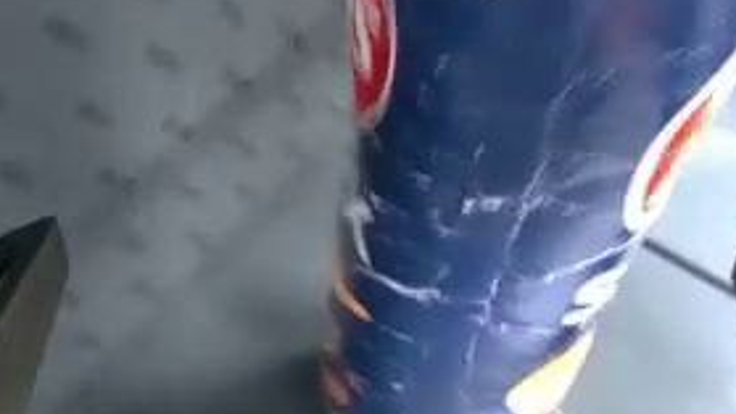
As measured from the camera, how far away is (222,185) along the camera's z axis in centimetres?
28.7

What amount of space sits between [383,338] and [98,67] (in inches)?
3.86

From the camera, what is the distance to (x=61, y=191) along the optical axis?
22.0 cm

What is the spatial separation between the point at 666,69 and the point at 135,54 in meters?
0.145

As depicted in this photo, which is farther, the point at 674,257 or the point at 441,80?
the point at 674,257

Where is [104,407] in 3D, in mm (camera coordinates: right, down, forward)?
(-82, 62, 266)

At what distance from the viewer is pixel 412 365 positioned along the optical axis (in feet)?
0.568

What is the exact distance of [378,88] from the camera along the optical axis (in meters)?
0.132

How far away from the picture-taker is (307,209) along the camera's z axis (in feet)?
1.057

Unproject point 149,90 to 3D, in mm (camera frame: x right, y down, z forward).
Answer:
(-57, -30, 232)

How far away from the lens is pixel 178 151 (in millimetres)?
257

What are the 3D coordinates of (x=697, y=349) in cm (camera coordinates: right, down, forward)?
(11.1, 4.8, 29.7)

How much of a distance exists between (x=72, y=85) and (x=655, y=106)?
139 millimetres

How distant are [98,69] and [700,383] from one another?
209 mm

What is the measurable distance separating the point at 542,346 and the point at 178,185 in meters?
0.138

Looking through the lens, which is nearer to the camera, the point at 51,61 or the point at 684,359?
the point at 51,61

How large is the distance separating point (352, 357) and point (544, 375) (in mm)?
41

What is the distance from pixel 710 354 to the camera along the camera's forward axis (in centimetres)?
29.5

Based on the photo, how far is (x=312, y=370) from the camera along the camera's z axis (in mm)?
280

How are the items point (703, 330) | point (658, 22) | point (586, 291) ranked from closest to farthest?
point (658, 22)
point (586, 291)
point (703, 330)

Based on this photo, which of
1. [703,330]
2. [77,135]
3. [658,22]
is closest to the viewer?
[658,22]

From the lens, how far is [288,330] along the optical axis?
28.9 cm

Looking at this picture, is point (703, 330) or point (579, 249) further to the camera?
point (703, 330)
